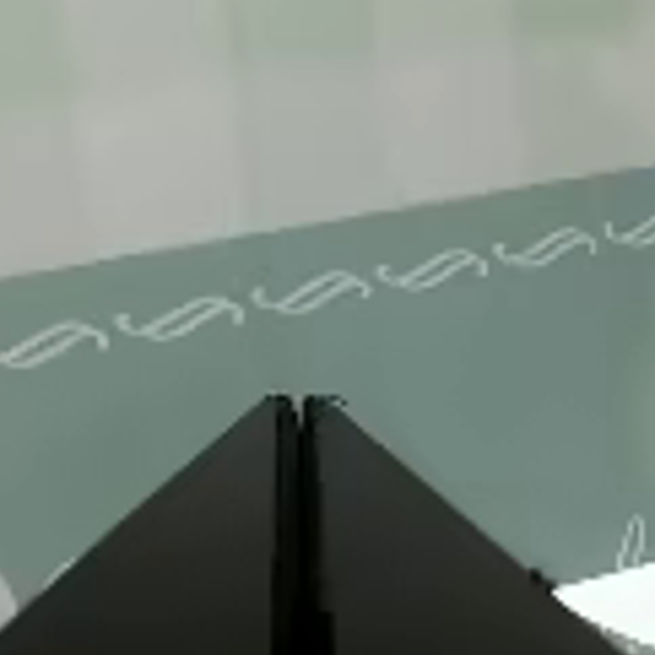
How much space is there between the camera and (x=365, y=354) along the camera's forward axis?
13.62 inches

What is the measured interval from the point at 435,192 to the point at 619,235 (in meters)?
0.060

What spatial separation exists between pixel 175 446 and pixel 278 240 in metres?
0.058

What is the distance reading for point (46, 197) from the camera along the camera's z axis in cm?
30.5

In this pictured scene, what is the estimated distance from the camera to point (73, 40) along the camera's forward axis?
30.0 cm

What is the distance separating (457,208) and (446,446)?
6.6 cm

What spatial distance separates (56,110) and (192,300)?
0.058 m

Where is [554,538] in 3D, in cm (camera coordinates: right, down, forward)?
(6.6, 6.1, 38.1)

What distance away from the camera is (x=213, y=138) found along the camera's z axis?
318 millimetres

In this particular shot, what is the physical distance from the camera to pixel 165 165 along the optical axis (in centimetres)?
31.4

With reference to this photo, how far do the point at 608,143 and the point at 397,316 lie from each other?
0.257ft

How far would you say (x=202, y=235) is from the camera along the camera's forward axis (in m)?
0.322

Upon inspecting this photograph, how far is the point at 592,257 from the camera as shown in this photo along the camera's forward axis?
14.43 inches

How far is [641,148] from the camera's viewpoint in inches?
14.40

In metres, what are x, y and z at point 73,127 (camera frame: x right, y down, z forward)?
(-0.060, -0.047, 0.304)

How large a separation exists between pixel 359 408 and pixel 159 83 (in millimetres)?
101

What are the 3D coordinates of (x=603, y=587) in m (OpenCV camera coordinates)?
(0.082, 0.077, 0.391)

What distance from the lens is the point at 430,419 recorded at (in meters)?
0.357
